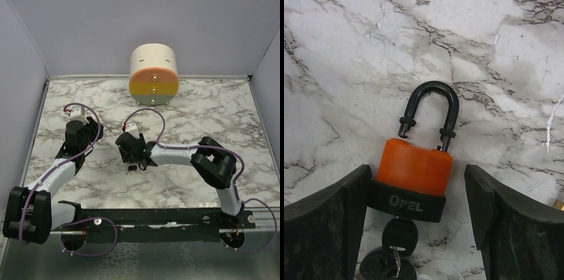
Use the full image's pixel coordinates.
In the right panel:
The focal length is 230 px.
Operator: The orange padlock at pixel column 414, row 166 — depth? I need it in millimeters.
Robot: About 132 mm.
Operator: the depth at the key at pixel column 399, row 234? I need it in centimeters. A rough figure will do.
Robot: About 14 cm.
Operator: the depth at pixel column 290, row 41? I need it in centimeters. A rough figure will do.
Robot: About 15 cm.
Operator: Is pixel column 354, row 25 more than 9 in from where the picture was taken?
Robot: No.
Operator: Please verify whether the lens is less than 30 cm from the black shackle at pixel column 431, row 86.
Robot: Yes.
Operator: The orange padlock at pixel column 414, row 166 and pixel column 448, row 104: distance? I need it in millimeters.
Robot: About 47 mm.
